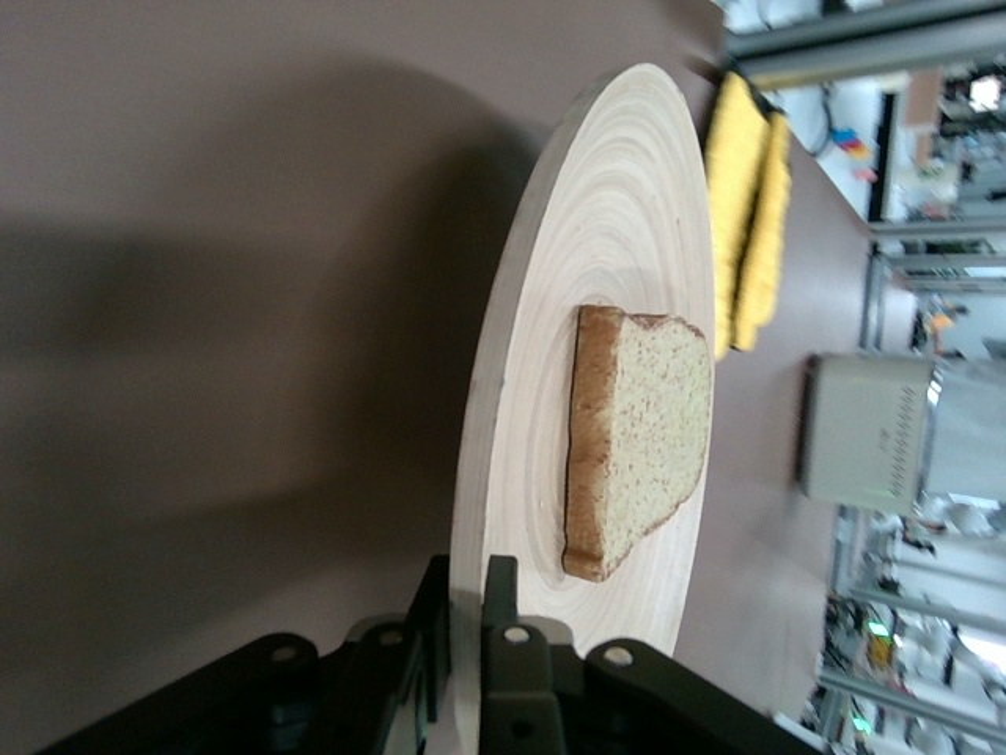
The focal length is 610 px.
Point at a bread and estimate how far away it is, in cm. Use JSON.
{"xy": [640, 405], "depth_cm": 27.5}
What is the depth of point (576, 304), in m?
0.247
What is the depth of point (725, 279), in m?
0.526
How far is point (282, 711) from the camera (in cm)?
10.5
